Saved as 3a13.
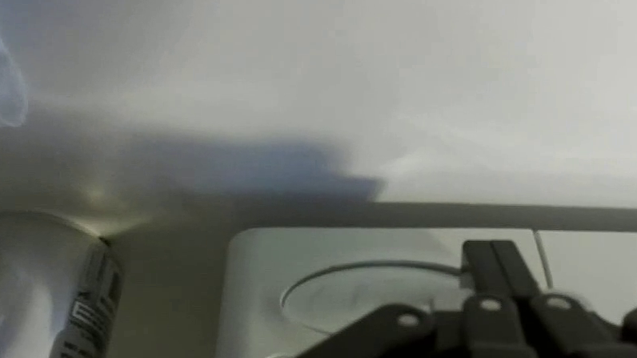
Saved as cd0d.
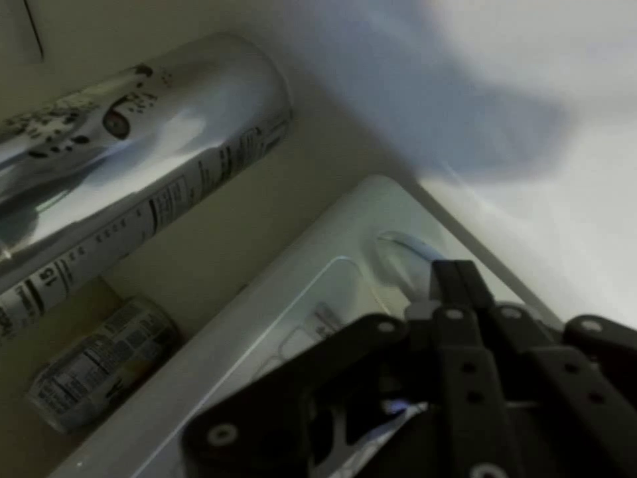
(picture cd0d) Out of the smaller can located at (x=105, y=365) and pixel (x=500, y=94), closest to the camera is pixel (x=500, y=94).
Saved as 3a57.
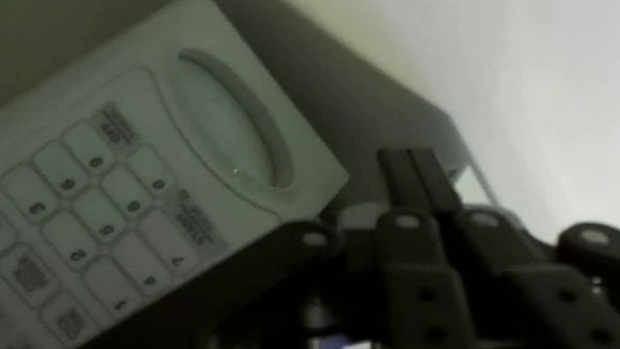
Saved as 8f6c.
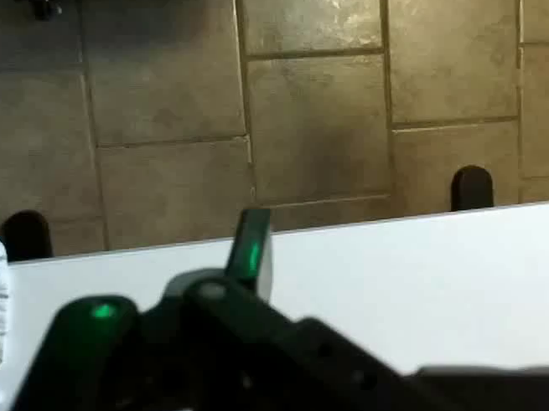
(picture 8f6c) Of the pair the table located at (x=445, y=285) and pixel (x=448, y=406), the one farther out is the table located at (x=445, y=285).
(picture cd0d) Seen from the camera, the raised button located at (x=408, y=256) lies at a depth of 18.9 cm.
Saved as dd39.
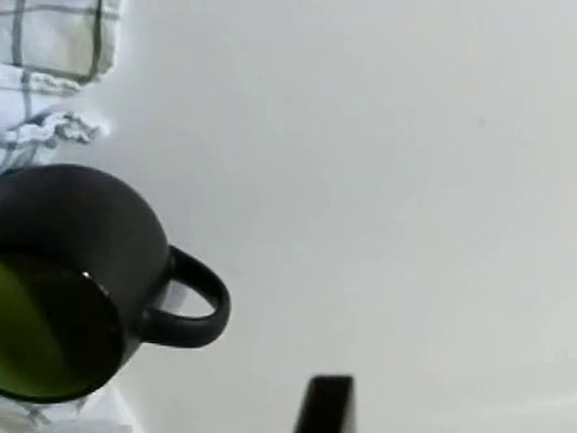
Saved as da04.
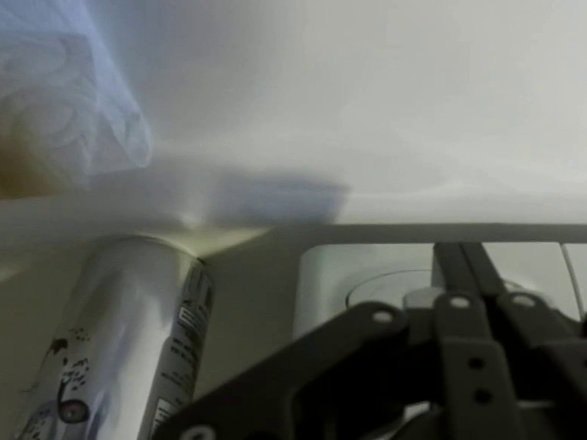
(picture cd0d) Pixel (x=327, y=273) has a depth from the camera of 17.0 cm.
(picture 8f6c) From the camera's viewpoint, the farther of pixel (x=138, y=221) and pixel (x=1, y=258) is pixel (x=138, y=221).
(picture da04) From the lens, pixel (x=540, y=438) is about 8.3 cm away.
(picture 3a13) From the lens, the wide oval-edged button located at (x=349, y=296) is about 17.0 cm away.
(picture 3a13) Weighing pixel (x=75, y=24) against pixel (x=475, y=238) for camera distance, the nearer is pixel (x=75, y=24).
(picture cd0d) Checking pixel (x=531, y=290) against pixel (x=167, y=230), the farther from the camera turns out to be pixel (x=167, y=230).
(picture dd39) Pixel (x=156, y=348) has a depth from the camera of 58.4 cm.
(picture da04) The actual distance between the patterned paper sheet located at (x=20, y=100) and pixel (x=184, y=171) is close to 5.8 cm.
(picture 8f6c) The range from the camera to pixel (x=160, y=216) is 141.7 cm.
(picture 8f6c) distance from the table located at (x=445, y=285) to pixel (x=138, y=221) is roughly 94.2 cm
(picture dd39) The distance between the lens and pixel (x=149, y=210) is 51.6 cm.
